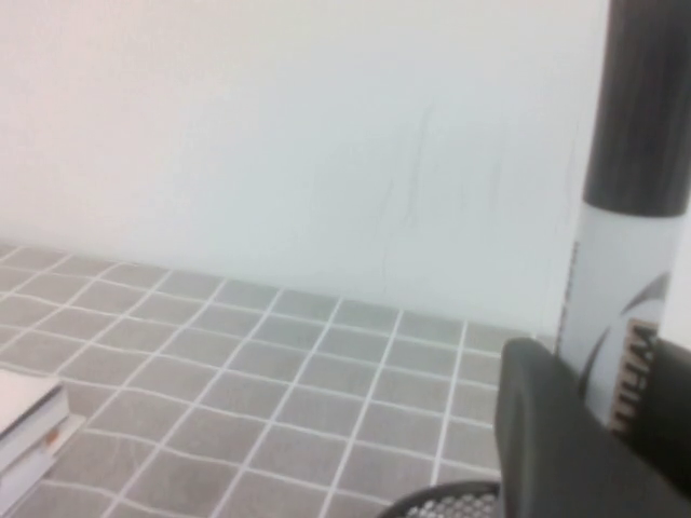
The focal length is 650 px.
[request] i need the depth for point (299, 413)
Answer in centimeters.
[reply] 40.5 cm
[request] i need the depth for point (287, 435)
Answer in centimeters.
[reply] 38.6 cm
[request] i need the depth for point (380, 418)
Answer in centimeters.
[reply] 40.4 cm
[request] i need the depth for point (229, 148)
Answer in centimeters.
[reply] 49.7 cm
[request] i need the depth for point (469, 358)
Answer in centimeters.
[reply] 46.7 cm
